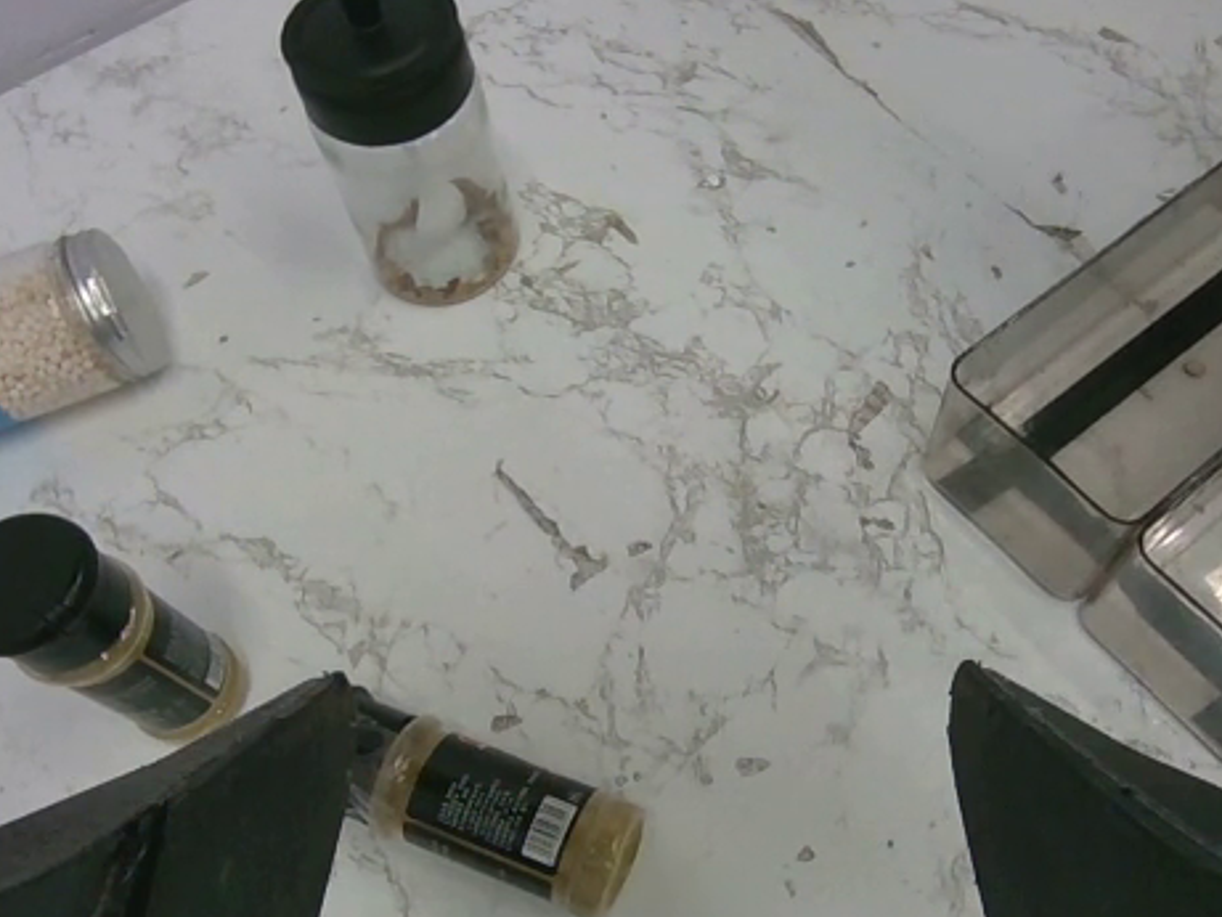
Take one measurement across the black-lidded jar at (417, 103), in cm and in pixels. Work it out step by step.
Real span ≈ 6.1 cm
Edge pixels: (314, 137), (478, 83)
Span in pixels = sqrt((478 - 314)^2 + (137 - 83)^2) = 173 px
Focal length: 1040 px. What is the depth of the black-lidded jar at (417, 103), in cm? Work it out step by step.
Distance = focal length * real span / span in pixels = 1040 * 6.1 / 173 = 36.7 cm
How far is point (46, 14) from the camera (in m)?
0.503
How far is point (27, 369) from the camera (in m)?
0.388
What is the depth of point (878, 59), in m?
0.482
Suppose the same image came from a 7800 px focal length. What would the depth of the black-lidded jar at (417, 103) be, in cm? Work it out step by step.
Distance = focal length * real span / span in pixels = 7800 * 6.1 / 173 = 275.0 cm
